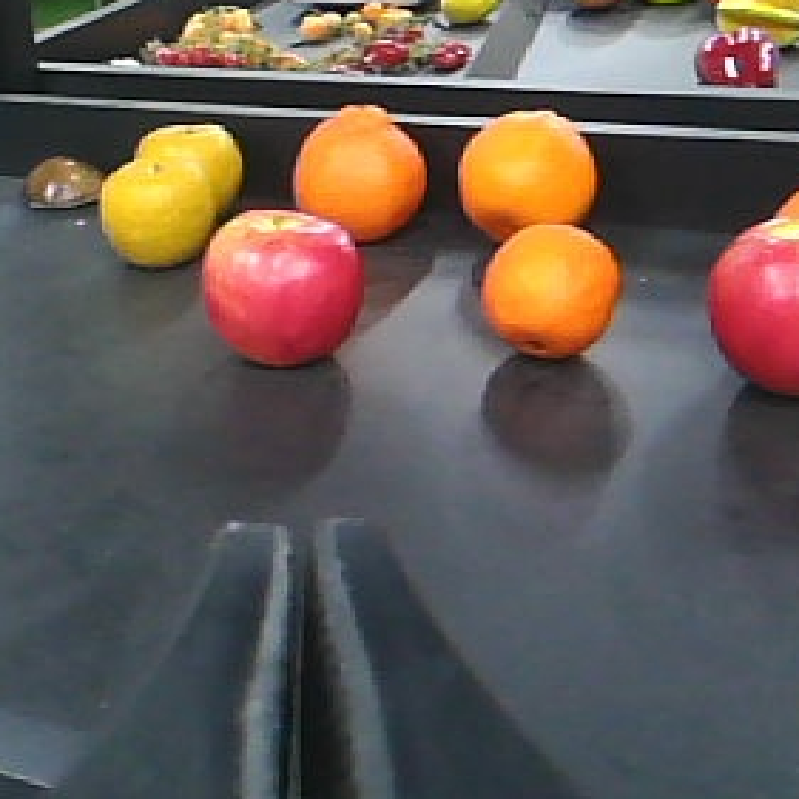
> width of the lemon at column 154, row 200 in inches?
~3.1 inches
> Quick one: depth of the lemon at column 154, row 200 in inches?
~38.0 inches
